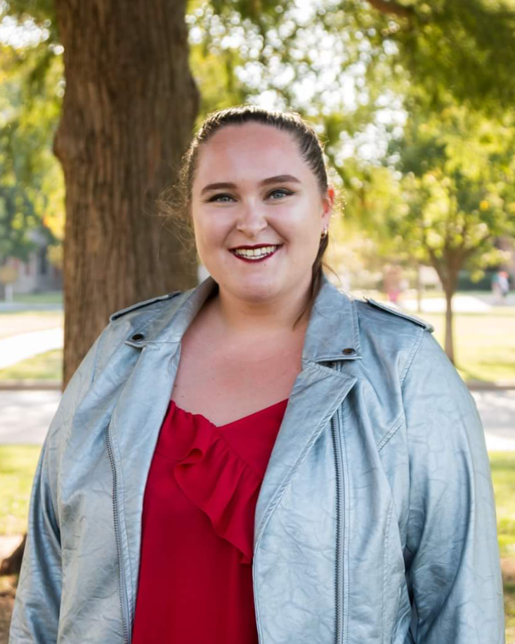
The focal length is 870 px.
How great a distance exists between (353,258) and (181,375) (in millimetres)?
29521

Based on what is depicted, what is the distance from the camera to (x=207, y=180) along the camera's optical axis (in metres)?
2.26

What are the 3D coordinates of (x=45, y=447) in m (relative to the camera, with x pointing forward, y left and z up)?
(2.38, 0.58, -0.34)

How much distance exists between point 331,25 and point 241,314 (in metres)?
6.55

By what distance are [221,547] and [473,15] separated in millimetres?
5477

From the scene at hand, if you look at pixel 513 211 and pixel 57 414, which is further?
pixel 513 211

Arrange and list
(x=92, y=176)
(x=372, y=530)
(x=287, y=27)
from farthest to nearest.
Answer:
(x=287, y=27) > (x=92, y=176) > (x=372, y=530)

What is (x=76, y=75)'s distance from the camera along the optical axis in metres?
4.54

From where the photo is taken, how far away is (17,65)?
7.59 m

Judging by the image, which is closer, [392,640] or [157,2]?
[392,640]

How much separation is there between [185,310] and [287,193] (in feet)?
1.52

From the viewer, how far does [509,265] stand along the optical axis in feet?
194

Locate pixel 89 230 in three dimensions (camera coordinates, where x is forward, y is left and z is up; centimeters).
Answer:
(449, 87, 48)

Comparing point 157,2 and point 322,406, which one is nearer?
point 322,406

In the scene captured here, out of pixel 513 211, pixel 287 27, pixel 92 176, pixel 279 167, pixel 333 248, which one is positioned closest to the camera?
pixel 279 167

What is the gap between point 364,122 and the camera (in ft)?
32.6

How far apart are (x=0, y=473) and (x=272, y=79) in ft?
16.1

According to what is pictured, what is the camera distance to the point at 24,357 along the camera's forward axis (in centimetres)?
2217

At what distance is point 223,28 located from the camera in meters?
8.27

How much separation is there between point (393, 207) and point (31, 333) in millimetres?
14817

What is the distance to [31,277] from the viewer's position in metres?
58.5

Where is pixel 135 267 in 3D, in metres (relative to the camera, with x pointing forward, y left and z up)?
(4.50, 0.63, 0.28)

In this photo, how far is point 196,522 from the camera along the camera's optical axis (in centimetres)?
203
